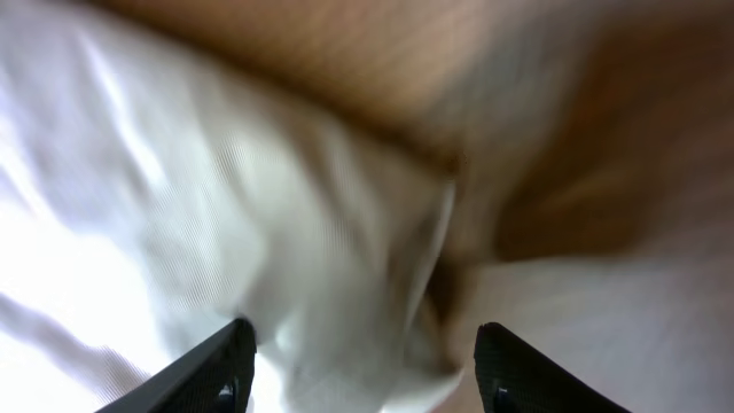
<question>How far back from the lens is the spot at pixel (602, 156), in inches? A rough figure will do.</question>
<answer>4 in</answer>
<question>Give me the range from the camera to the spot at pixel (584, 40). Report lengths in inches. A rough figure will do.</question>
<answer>3 in</answer>
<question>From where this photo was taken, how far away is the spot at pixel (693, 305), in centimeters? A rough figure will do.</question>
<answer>9 cm</answer>
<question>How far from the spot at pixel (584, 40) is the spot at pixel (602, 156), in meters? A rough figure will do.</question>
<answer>0.03 m</answer>
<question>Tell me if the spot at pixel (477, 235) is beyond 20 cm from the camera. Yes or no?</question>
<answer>no</answer>
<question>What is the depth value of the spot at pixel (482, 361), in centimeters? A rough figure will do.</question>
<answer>9 cm</answer>
